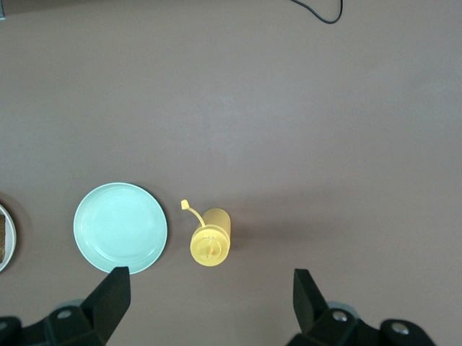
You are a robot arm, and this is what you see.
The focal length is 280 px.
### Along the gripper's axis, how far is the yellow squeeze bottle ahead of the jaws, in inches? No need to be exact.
10

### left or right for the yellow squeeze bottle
left

